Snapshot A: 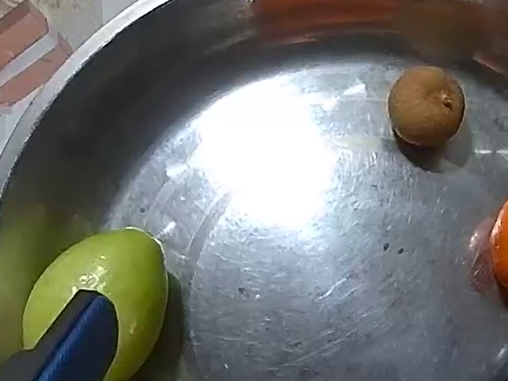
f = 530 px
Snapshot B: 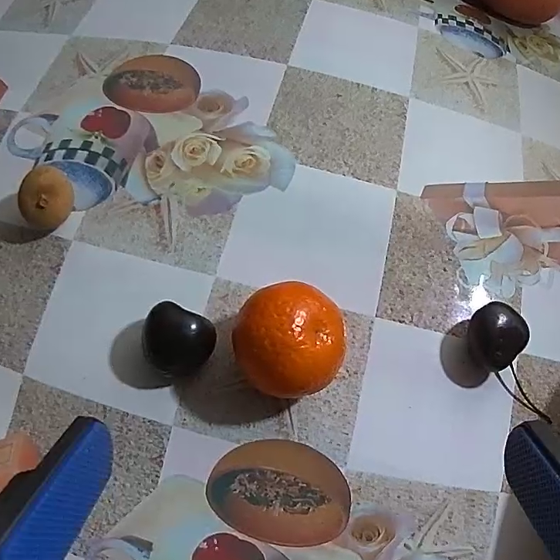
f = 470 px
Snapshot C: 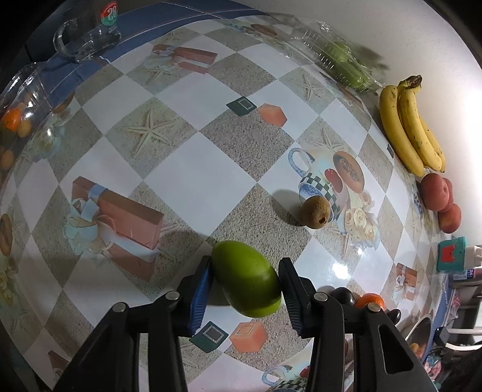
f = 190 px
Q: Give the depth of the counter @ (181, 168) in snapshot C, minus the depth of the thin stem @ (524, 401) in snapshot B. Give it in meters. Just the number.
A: -0.049
